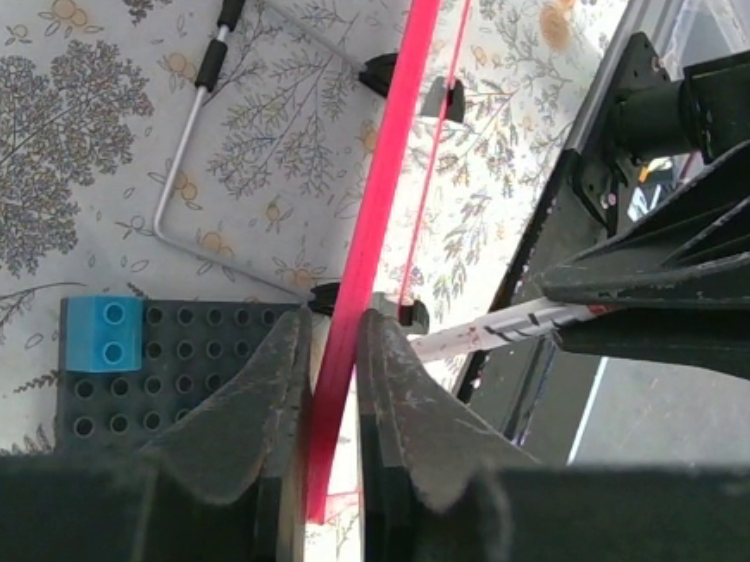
Operator: Would panning the wrist camera slightly right bring the blue block seen at (104, 316) nearer the image centre?
Robot: No
Operator: If you stood in front of the camera, facing it, which way, left or right, would you turn your head to look straight at the blue block seen at (104, 316)?
Robot: Right
